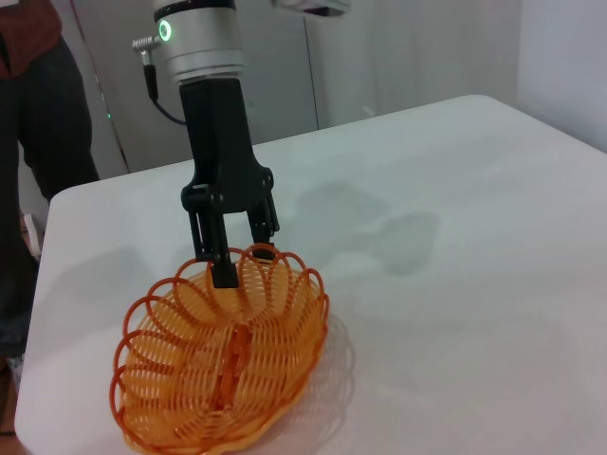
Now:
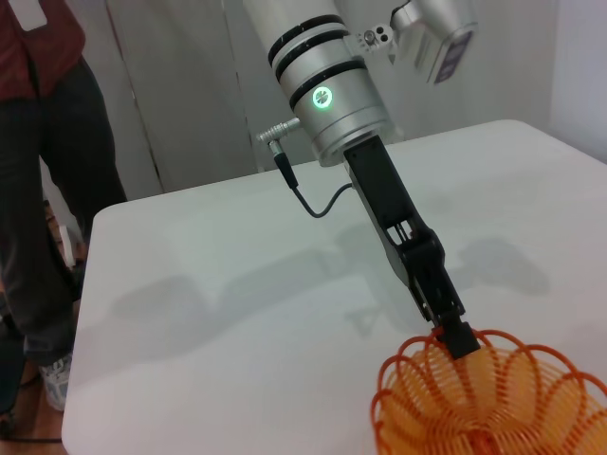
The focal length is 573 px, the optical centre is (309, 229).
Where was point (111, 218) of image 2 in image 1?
[74, 198]
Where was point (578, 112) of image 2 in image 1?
[544, 84]
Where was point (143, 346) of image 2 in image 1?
[103, 325]
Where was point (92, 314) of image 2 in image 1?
[50, 294]
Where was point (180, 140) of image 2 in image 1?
[148, 125]
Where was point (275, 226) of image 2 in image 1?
hidden
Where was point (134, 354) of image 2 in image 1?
[93, 333]
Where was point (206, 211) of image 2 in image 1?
[170, 189]
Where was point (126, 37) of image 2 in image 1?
[89, 19]
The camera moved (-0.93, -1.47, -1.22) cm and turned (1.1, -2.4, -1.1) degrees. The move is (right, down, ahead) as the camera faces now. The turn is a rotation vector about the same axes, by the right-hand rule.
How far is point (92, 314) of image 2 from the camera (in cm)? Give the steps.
In image 1: (50, 294)
Lens distortion: small
With the camera's turn undone = (50, 294) rotated by (-1.1, 2.4, 1.1) degrees = (77, 299)
Disparity in x = 77 − 92 = -15 px
Pixels from centre = 77 − 309 = -232 px
Depth = (focal length × move right − pixels from centre × move ahead) / disparity = (573 × (-0.93) − (-232) × (-1.22)) / (-15) = (-532.89 − 283.04) / (-15) = -815.93 / (-15) = 54.4 cm
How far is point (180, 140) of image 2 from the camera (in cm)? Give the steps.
In image 1: (148, 125)
Lens distortion: small
With the camera's turn undone = (148, 125) rotated by (-1.1, 2.4, 1.1) degrees = (176, 135)
Disparity in y = 135 − 140 = -5 px, too small to triangulate
Estimated depth ≈ 202.6 cm
